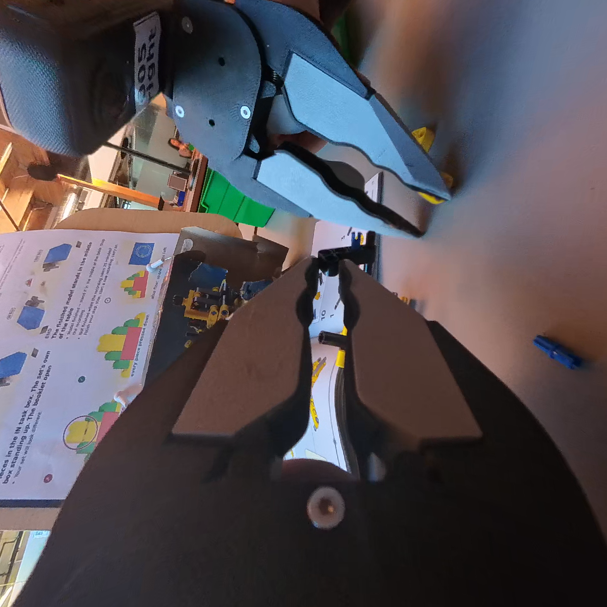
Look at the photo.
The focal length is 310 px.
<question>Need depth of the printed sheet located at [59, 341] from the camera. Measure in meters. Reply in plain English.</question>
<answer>The image puts the printed sheet located at [59, 341] at a depth of 0.359 metres.</answer>
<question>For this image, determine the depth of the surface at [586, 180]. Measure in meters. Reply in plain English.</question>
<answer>The surface at [586, 180] sits 0.105 metres from the camera.</answer>
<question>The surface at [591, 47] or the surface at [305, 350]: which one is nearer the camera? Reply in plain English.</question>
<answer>Between the surface at [591, 47] and the surface at [305, 350], the lens is nearest to the surface at [305, 350].</answer>
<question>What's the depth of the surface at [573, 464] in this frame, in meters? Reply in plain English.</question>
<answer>The camera depth at the surface at [573, 464] is 0.096 metres.</answer>
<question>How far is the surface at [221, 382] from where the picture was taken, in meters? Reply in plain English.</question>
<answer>Measured from the camera, the surface at [221, 382] is 0.078 metres away.</answer>
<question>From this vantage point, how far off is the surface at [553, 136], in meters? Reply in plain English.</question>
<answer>The surface at [553, 136] lies at roughly 0.118 metres from the camera.</answer>
